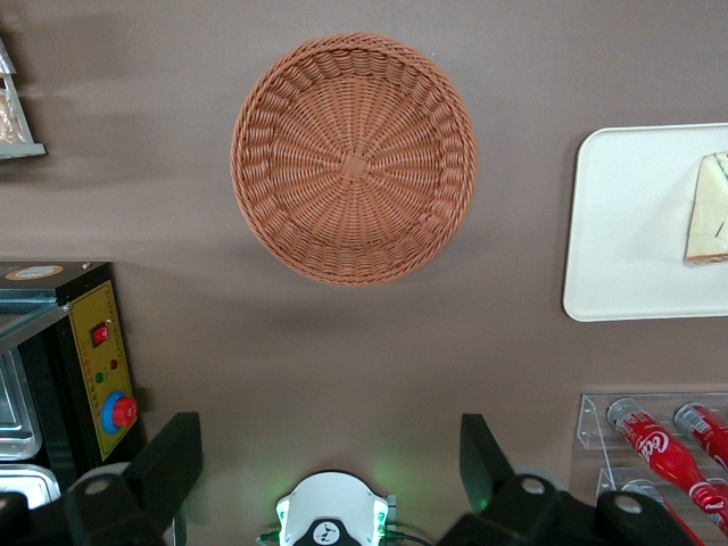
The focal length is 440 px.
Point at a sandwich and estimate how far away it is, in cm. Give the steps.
Location: (708, 212)
Edges: (706, 156), (706, 263)
Span in the image = 263 - 156 = 107 px
True span ≈ 14.1 cm
Depth = focal length · true span / span in the image = 440 · 14.1 / 107 = 58.0 cm
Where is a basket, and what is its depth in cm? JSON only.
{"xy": [353, 156], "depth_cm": 56.0}
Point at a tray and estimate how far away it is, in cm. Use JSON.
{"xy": [626, 229], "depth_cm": 59.9}
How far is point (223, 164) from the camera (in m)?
0.58
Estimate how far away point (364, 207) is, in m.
0.58
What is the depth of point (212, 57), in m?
0.54
